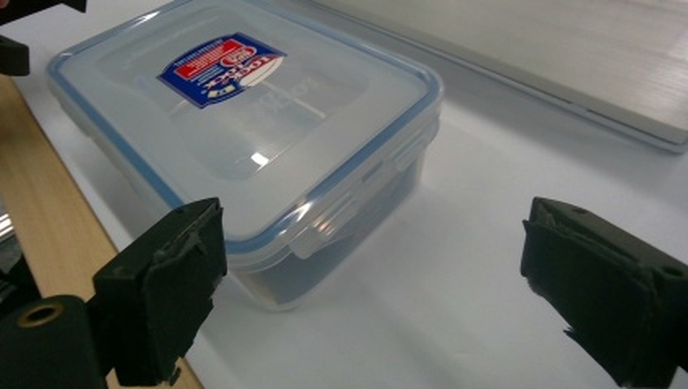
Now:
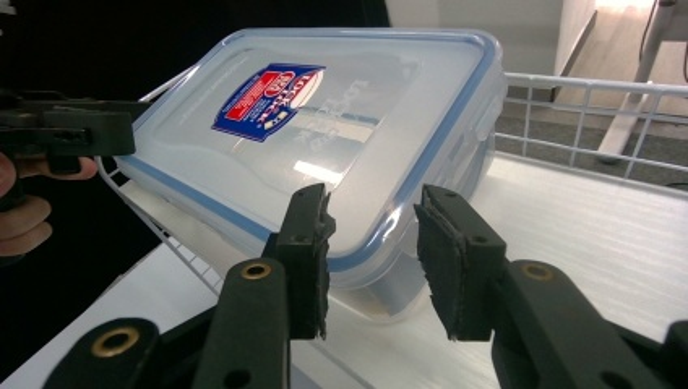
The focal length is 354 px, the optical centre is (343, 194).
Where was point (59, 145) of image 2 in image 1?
moved
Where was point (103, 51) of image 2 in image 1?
out of view
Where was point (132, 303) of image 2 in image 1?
out of view
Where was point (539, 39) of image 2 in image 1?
out of view
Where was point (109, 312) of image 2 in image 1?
out of view
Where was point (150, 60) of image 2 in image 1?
out of view
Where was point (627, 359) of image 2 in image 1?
on the gripper
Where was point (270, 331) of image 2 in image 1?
on the gripper
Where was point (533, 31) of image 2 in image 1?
out of view
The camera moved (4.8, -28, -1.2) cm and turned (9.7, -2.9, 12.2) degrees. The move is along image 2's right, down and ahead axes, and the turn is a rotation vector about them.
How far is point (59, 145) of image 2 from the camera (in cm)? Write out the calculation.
In image 1: it moved, so can't triangulate
Depth ≈ 18.2 cm
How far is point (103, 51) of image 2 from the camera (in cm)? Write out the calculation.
In image 1: out of view, so can't triangulate
Depth ≈ 95.7 cm
